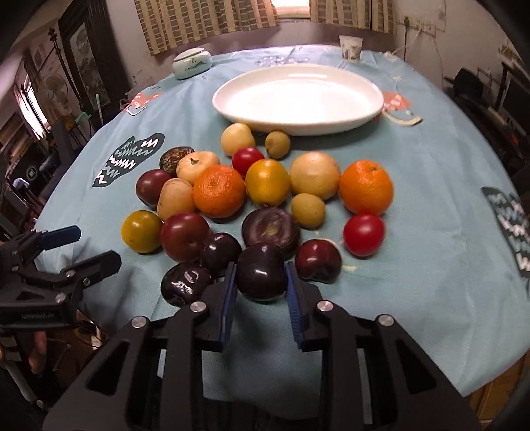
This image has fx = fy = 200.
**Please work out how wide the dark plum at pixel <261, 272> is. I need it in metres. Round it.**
0.03 metres

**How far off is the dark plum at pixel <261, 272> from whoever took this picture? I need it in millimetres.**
104 millimetres

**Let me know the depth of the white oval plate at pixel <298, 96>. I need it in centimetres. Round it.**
29 centimetres

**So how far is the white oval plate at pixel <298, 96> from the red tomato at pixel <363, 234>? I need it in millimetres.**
261 millimetres

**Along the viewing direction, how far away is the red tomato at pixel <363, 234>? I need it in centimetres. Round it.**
13 centimetres

